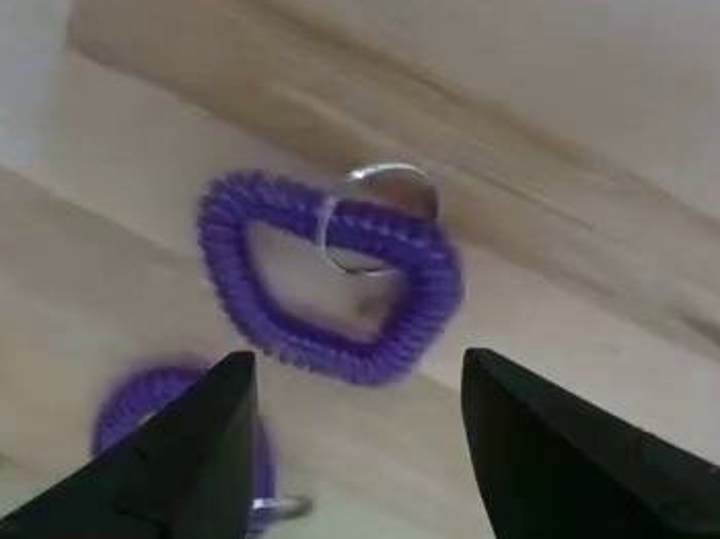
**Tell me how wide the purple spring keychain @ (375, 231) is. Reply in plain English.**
Just about 5.2 cm.

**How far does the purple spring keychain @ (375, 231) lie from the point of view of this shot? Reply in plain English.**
Approximately 12.3 cm.

